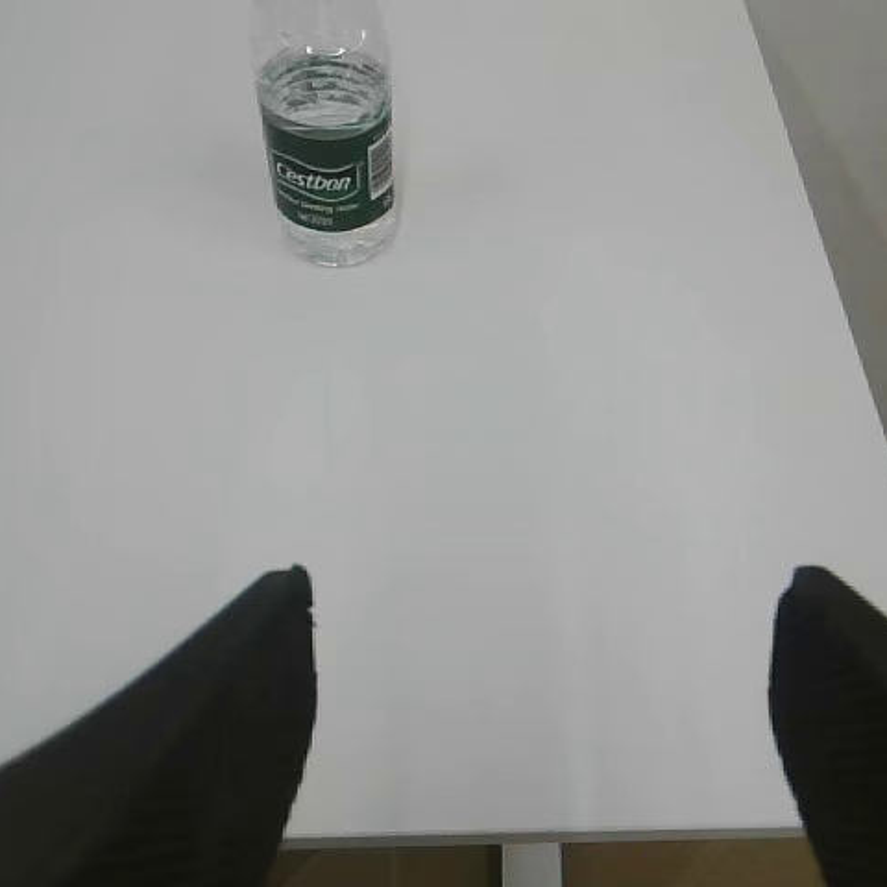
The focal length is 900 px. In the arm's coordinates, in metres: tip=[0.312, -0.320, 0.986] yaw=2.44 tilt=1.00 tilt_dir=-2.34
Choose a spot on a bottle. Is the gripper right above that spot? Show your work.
Bottle: at (318, 50)
Going straight down, the gripper lands at: (465, 839)
Error right in the image ≈ -0.070 m
Error up in the image ≈ 0.278 m
Image right, in the arm's axes = (cos(yaw), sin(yaw)) = (cos(2.44), sin(2.44)) = (-0.764, 0.645)
Image up, in the arm's axes = (-sin(yaw), cos(yaw)) = (-0.645, -0.764)
Move = error right × image right + error up × image up = -0.070 × (-0.764, 0.645) + 0.278 × (-0.645, -0.764) = (-0.126, -0.258) m
Goal = tip + move = (0.312, -0.320) + (-0.126, -0.258) = (0.186, -0.578) m
Length of the move = √((-0.126)² + (-0.258)²) = 0.287 m
Lined up (within 0.02 m)? 0.287 ≥ 0.02, so no
